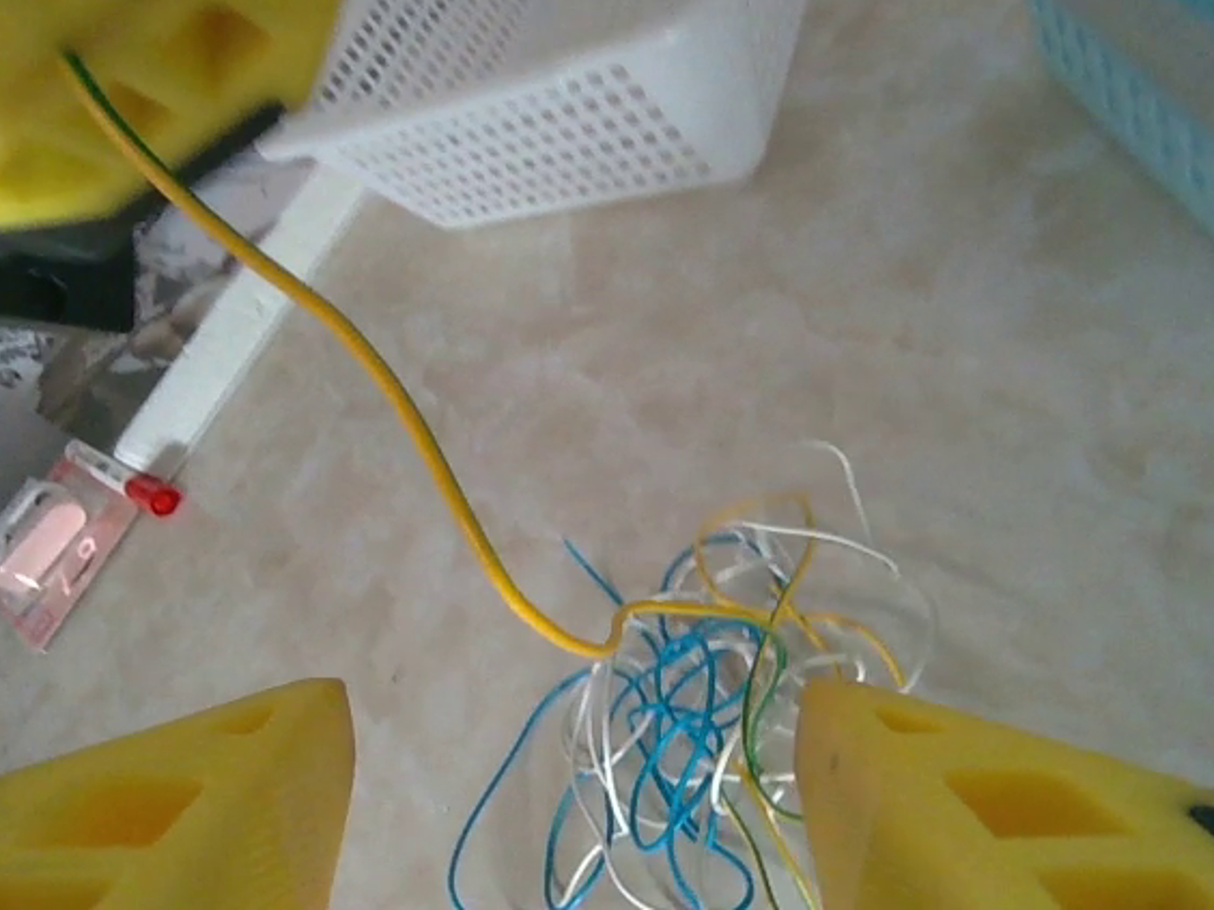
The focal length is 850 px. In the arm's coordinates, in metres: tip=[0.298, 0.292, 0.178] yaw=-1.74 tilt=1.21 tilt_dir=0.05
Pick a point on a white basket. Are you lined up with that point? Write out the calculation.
White basket: pixel (644, 76)
Spot straight below the gripper: below the image
Offset right in the image ≈ -0.007 m
Offset up in the image ≈ 0.246 m
Image right, in the arm's axes = (cos(yaw), sin(yaw)) = (cos(-1.74), sin(-1.74)) = (-0.168, -0.986)
Image up, in the arm's axes = (-sin(yaw), cos(yaw)) = (0.986, -0.168)
Move = offset right · image right + offset up · image up = -0.007 · (-0.168, -0.986) + 0.246 · (0.986, -0.168) = (0.244, -0.034) m
New position = tip + move = (0.298, 0.292) + (0.244, -0.034) = (0.542, 0.258) m
Distance to move = √(0.244² + (-0.034)²) = 0.246 m
Lined up (within 0.02 m)? 0.246 ≥ 0.02, so no
